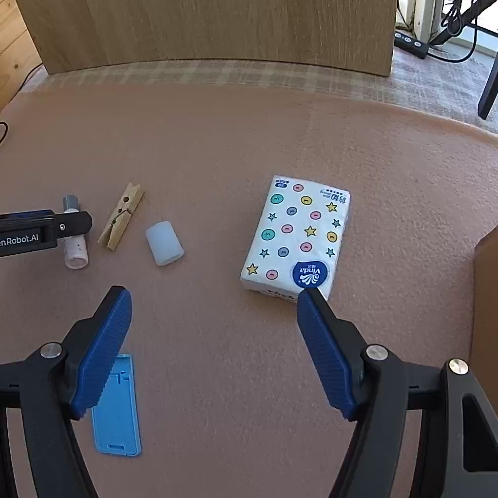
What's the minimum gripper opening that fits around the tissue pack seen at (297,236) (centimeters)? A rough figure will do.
5 centimeters.

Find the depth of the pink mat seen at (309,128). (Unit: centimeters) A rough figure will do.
24 centimeters.

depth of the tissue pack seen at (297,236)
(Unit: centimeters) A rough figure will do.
17 centimeters.

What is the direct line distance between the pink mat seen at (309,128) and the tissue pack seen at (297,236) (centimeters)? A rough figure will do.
12 centimeters.

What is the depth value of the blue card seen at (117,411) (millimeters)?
169 millimeters.

